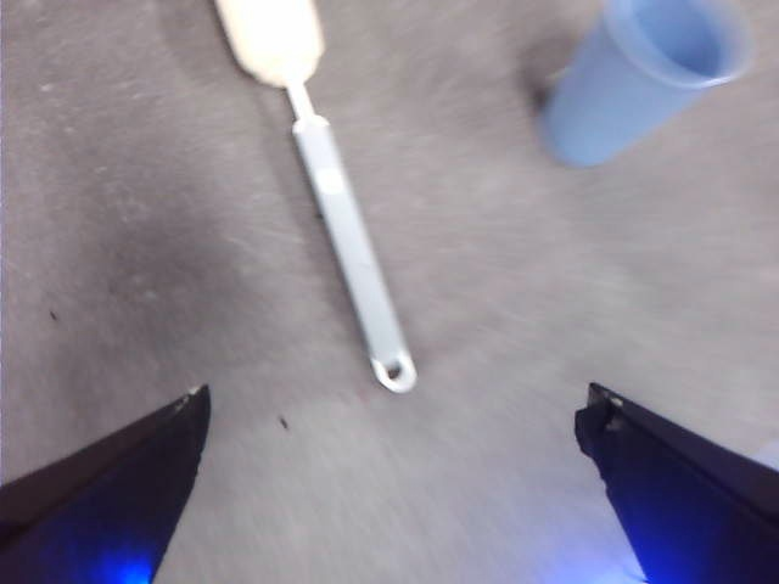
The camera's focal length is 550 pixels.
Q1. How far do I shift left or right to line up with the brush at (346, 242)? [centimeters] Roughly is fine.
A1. Left 3 cm

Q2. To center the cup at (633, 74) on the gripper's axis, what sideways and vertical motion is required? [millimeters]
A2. Right 126 mm and up 77 mm

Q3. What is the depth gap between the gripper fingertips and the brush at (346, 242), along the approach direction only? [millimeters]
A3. Around 189 mm

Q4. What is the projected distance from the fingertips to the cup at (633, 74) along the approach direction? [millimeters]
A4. Around 204 mm

